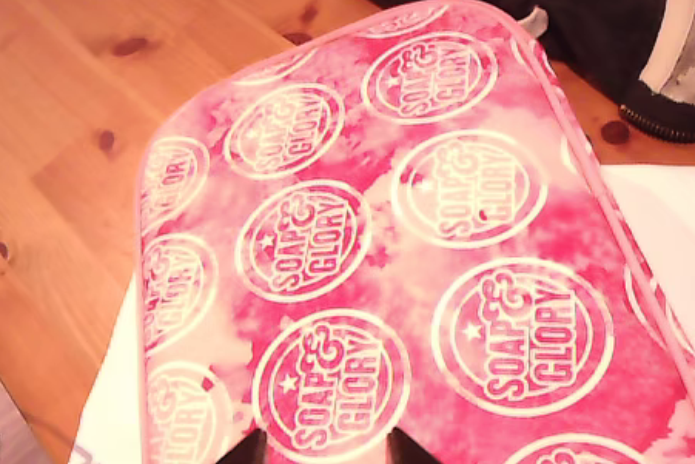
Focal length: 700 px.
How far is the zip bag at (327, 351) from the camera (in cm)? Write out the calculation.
Real size ≈ 17.8 cm
Endpoints: (143, 398), (650, 271)
Size in pixels = √((650 − 143)² + (398 − 271)²) = 523 px
Distance from the camera = focal length × real size / size in pixels = 700 × 17.8 / 523 = 23.8 cm
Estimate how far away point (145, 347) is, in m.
0.266
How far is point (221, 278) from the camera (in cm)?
26.8
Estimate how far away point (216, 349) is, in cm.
25.5
